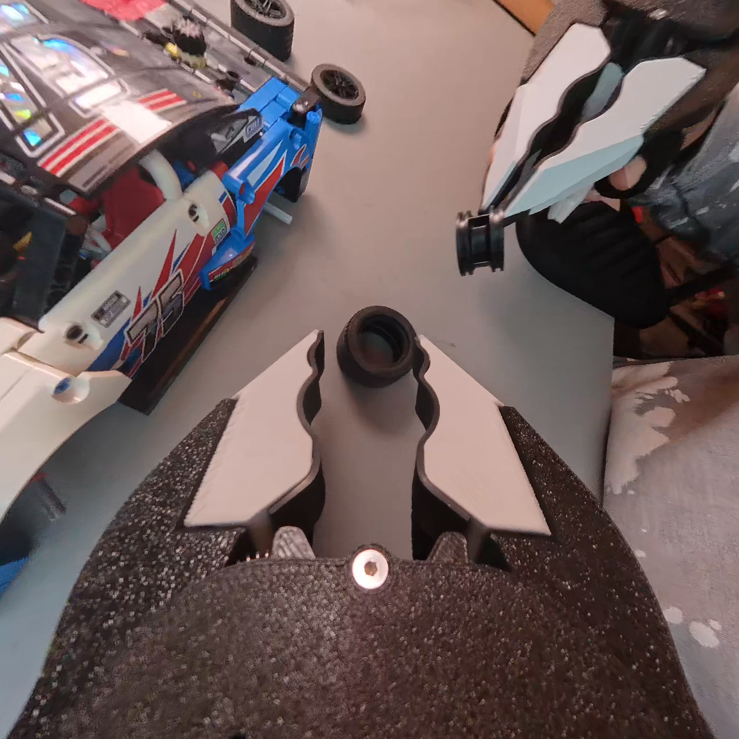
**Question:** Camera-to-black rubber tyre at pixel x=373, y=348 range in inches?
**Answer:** ~7.5 inches

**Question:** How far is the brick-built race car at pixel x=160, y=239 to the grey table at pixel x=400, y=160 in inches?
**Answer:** ~8.3 inches

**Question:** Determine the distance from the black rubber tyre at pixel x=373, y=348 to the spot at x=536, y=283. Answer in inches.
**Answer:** ~6.8 inches

